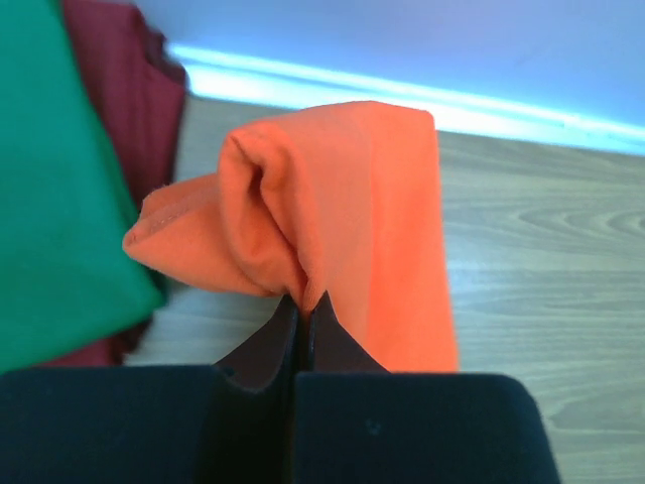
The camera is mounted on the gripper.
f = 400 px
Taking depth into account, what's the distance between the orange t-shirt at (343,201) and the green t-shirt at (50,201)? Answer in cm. Estimated: 14.4 cm.
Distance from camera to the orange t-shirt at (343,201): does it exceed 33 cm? No
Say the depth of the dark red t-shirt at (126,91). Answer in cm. It's 23.3 cm away.
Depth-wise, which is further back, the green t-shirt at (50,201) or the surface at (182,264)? The green t-shirt at (50,201) is farther.
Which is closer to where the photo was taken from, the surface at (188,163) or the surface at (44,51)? That would be the surface at (44,51).
